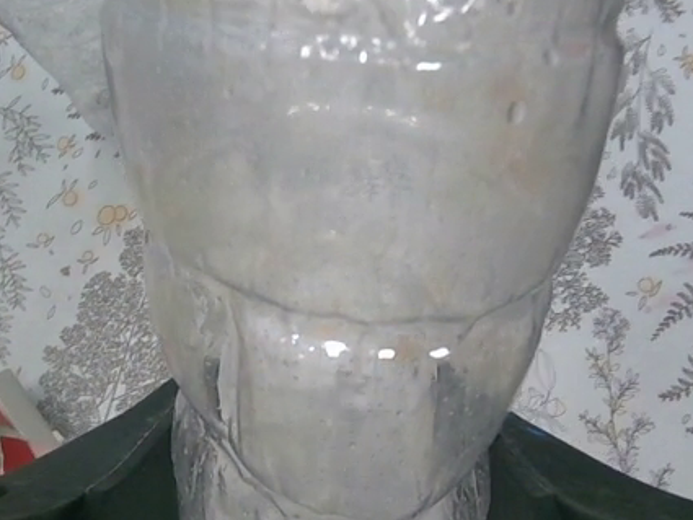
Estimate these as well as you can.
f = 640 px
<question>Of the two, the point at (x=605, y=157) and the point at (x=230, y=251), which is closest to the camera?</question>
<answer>point at (x=230, y=251)</answer>
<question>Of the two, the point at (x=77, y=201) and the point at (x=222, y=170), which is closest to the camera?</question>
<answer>point at (x=222, y=170)</answer>
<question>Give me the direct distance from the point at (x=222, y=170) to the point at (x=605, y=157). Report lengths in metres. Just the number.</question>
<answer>0.311</answer>
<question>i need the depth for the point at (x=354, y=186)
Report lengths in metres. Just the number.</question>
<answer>0.074</answer>
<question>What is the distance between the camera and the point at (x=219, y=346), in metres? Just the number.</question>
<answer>0.082</answer>
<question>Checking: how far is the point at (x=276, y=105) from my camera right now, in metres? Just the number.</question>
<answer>0.072</answer>
